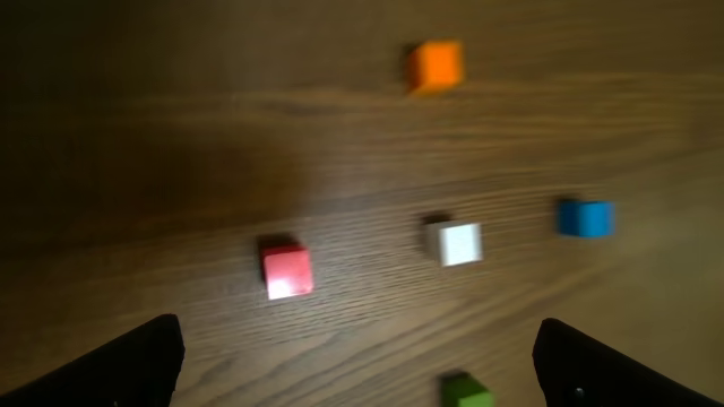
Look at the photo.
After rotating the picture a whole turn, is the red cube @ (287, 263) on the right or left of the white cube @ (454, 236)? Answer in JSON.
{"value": "left"}
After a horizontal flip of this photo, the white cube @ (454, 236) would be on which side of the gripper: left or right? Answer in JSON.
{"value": "left"}
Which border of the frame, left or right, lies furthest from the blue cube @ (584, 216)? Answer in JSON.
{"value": "left"}
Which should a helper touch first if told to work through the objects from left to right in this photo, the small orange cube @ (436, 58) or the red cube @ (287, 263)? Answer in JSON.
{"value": "the red cube"}
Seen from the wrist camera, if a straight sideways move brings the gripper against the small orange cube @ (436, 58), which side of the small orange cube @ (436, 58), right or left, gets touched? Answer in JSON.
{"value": "left"}
